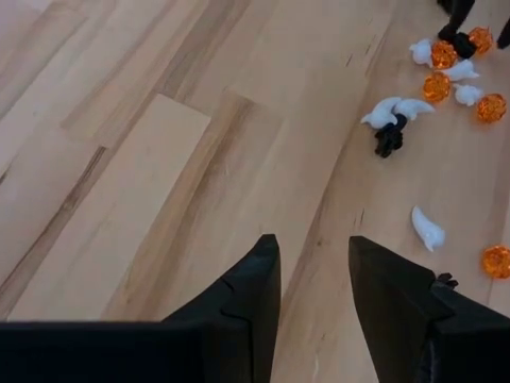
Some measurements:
Q: Is the white ghost at [380, 117] located on the left relative to the gripper in this image?
A: nope
Q: Tell me the up/down offset of the white ghost at [380, 117] relative to the end effector's line of sight in the wrist image. (Unit: centimeters) No need to be exact.
A: 2 up
Q: Still short of the white ghost at [380, 117] after the jaws advance 7 cm straight ahead?
A: yep
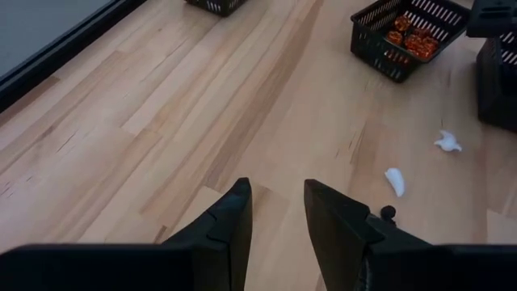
Q: Is the white ghost at [449, 145] located on the left relative to the gripper in this image?
A: nope
Q: Still short of the white ghost at [449, 145] after the jaws advance 12 cm straight ahead?
A: yep
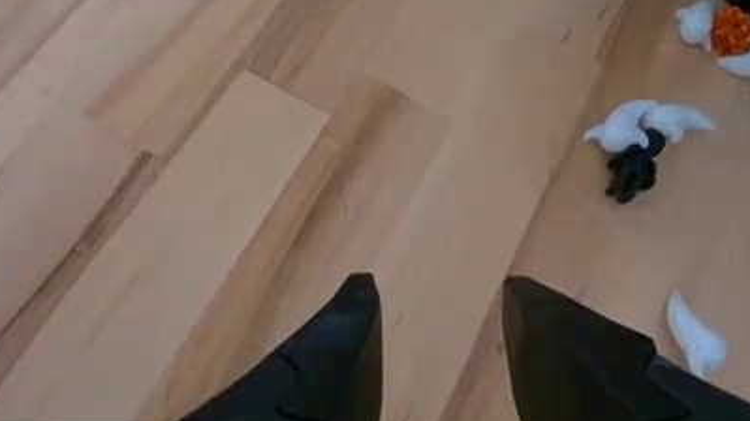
Q: Is the white ghost at [705, 348] located on the left relative to the gripper in this image?
A: nope
Q: Still short of the black spider at [634, 168] after the jaws advance 40 cm straight ahead?
A: nope
